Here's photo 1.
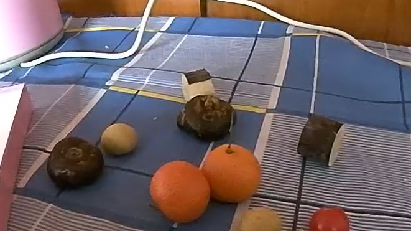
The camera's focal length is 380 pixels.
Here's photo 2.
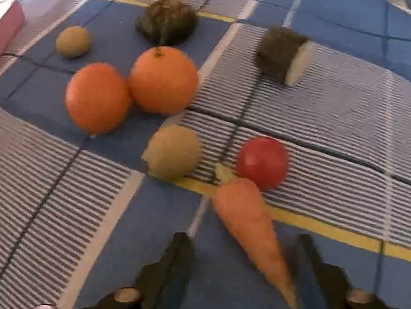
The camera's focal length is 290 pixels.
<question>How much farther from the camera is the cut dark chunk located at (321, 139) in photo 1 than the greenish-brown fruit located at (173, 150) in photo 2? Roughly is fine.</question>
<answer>151 millimeters</answer>
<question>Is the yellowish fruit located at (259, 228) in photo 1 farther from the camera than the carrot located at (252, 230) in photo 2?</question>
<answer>Yes</answer>
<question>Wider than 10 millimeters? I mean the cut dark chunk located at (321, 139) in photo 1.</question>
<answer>Yes</answer>
